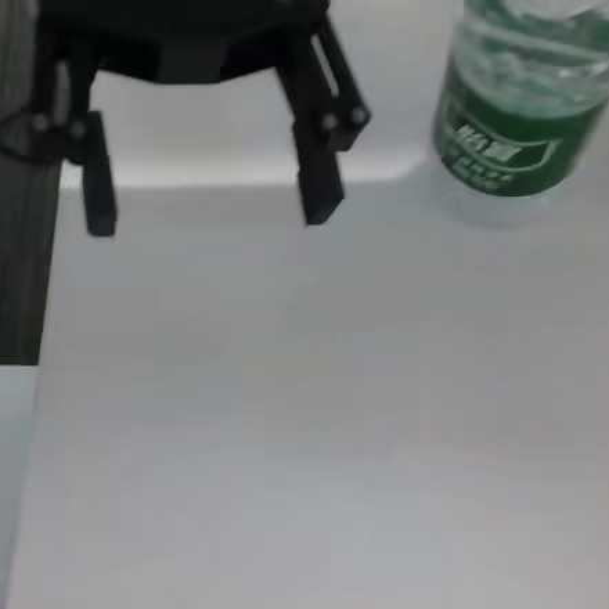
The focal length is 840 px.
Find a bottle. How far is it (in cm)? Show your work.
Position in the image: (539, 68)
Edge pixels: (449, 68), (606, 105)
Size in pixels = sqrt((606 - 449)^2 + (105 - 68)^2) = 161 px
Real size ≈ 5.4 cm
Distance = focal length * real size / size in pixels = 840 * 5.4 / 161 = 28.2 cm
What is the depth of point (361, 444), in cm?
33.3
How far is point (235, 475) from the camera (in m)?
0.332
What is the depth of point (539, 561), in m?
0.313
